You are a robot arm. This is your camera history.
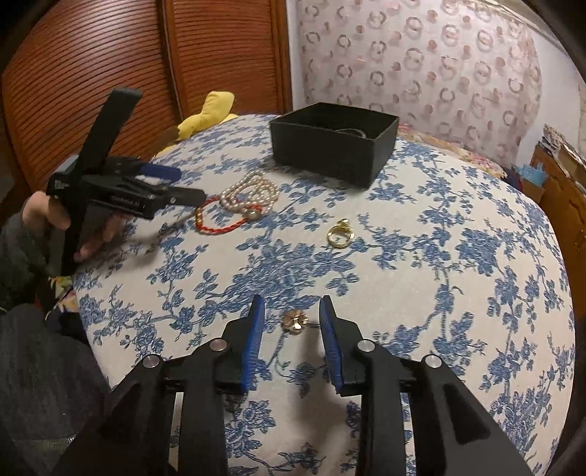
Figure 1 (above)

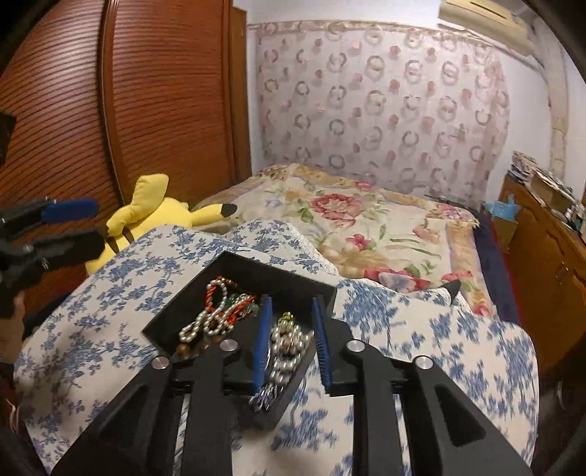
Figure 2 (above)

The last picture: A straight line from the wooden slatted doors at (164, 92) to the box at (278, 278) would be ninety-nine centimetres long.
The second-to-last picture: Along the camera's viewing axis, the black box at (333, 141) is twenty-one centimetres out.
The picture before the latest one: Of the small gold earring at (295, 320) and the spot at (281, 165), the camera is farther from the spot at (281, 165).
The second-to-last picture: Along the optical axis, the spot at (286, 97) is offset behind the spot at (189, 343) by one hundred fourteen centimetres.
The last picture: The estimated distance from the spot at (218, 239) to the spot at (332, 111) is one hundred eighty-two centimetres.
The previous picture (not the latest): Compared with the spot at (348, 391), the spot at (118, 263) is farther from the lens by eleven centimetres.
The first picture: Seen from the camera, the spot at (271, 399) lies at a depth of ten centimetres.
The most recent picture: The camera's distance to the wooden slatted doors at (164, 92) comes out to sixty-eight centimetres.
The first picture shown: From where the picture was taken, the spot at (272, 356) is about twelve centimetres away.
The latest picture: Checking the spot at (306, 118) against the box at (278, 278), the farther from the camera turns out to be the spot at (306, 118).
